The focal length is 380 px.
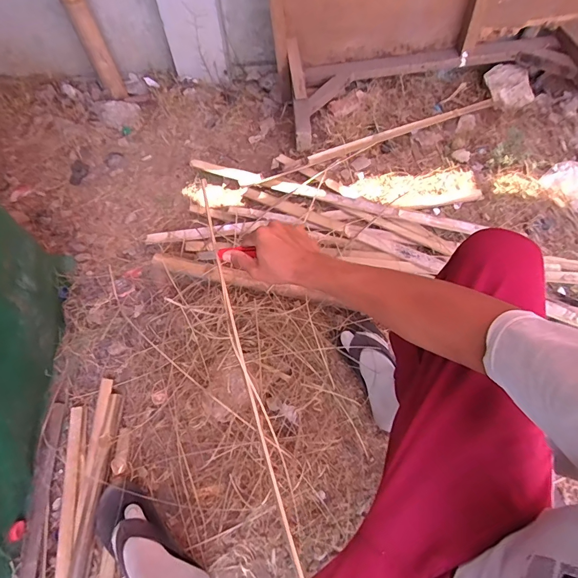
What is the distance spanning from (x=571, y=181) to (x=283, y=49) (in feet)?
2.951

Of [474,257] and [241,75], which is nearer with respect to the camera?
[474,257]

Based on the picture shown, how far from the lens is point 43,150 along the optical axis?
122.3 cm

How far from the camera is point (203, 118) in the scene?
1244mm

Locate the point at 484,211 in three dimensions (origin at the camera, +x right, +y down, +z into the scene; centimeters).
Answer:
(52.6, -20.9, 102.8)

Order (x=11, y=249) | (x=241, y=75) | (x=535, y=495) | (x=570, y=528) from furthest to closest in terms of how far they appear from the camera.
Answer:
1. (x=241, y=75)
2. (x=11, y=249)
3. (x=535, y=495)
4. (x=570, y=528)

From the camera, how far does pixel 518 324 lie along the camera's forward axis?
0.341 metres

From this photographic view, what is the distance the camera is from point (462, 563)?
1.310 ft

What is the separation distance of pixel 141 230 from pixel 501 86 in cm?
124.7

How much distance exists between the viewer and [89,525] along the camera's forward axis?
72.3 centimetres

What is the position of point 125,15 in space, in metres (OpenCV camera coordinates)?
(-0.513, -0.858, 1.197)

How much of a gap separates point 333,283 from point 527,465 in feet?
1.007

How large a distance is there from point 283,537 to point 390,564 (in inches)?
15.12

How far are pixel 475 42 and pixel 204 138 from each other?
0.892 metres

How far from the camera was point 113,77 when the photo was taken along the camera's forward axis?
1254 millimetres

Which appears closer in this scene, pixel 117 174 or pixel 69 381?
pixel 69 381

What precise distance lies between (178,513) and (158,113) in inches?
45.59

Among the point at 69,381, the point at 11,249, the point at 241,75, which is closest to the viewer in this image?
the point at 11,249

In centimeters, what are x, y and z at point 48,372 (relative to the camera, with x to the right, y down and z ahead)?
(-52.2, 18.1, 83.0)

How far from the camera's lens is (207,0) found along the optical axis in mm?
1112

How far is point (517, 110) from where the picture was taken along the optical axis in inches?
49.68

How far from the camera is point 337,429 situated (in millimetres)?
809
